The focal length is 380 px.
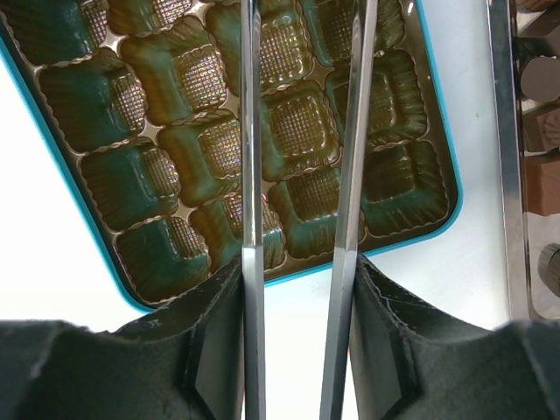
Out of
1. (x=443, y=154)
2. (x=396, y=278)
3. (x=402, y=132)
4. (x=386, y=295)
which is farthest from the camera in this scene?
(x=396, y=278)

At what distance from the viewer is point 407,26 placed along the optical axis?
6.33 inches

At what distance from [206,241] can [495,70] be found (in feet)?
0.614

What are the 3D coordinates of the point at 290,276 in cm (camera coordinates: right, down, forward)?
(0.5, 3.4, 19.1)

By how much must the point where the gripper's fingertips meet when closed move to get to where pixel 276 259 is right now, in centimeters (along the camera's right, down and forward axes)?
(-0.9, 0.9, 5.4)

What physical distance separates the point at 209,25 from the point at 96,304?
0.662 ft

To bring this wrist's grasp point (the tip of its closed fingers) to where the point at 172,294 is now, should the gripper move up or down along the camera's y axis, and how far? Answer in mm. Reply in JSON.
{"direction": "down", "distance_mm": 29}

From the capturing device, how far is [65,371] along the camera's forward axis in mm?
34

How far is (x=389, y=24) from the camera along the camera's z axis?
16.8 centimetres

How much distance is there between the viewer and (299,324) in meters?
0.264

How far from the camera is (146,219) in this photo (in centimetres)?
20.9

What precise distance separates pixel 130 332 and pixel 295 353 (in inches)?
8.68

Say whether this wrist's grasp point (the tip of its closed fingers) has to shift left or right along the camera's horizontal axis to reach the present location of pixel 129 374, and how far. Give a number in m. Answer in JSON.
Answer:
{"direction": "left", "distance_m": 0.025}

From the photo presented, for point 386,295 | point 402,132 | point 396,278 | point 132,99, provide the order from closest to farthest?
point 386,295
point 402,132
point 132,99
point 396,278

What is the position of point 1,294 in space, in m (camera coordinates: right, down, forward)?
(-0.197, 0.060, 0.278)

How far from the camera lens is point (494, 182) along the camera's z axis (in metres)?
0.227

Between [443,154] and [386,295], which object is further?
[443,154]

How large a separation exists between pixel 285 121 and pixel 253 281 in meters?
0.130

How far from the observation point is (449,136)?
0.169 meters

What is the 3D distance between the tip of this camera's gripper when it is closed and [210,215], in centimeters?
8.1

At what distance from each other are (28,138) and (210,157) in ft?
0.383

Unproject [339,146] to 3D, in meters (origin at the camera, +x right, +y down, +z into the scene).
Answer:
(0.035, -0.038, 0.224)

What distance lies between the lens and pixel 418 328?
2.76 inches

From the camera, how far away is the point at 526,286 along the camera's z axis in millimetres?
235

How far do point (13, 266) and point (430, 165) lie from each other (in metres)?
0.280

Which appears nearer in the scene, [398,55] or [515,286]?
[398,55]

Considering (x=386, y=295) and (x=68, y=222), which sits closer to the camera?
(x=386, y=295)
